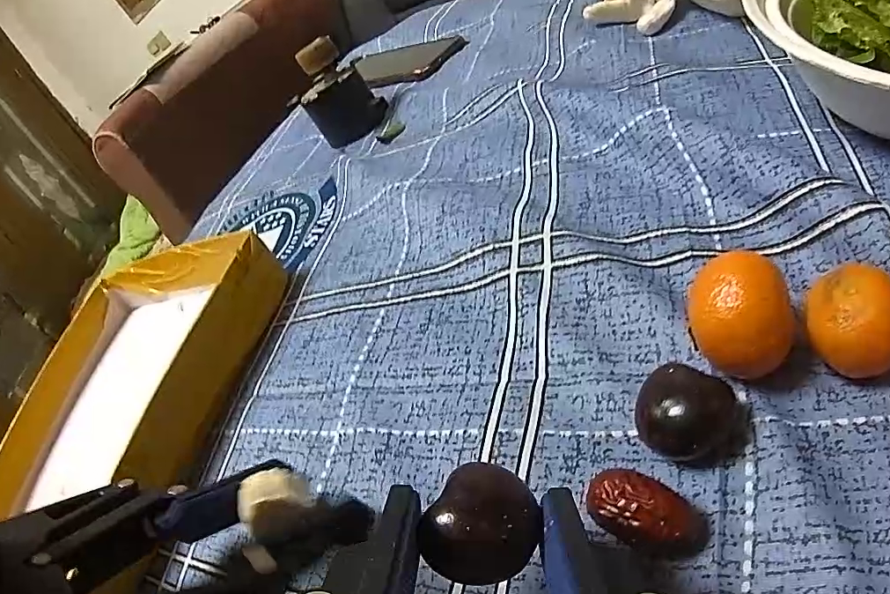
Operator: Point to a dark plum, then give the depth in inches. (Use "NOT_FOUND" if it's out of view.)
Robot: column 479, row 534, 4 inches
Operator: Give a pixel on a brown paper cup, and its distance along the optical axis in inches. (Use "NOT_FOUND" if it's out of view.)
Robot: NOT_FOUND
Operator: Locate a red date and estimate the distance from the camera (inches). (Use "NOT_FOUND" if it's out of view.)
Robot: column 644, row 514, 5 inches
